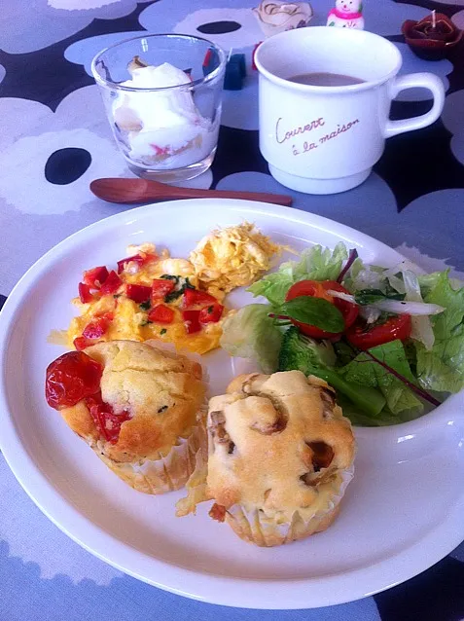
For the paper muffin liner located at x=291, y=529 and the wooden spoon located at x=168, y=193, whose distance to the camera is larger? Answer: The wooden spoon lies farther out.
is the muffin with mushroom located at x=275, y=458 more distant from the lens than the white ceramic mug located at x=333, y=114 Answer: No
how far is it the paper muffin liner located at x=291, y=529 to the wooden spoon located at x=168, y=193
(Unit: millimeters) Answer: Roughly 235 mm in a straight line.
The point at x=129, y=275 from the white ceramic mug located at x=333, y=114, distance, in millimeters? Answer: roughly 142 mm
Looking at this photo, what's the depth of the point at x=451, y=207, in millimeters? Answer: I'd estimate 520 mm.
In the actual world, the glass cup located at x=163, y=110 is how far from the muffin with mushroom located at x=275, y=458, in millimeters? Answer: They're about 243 mm apart.
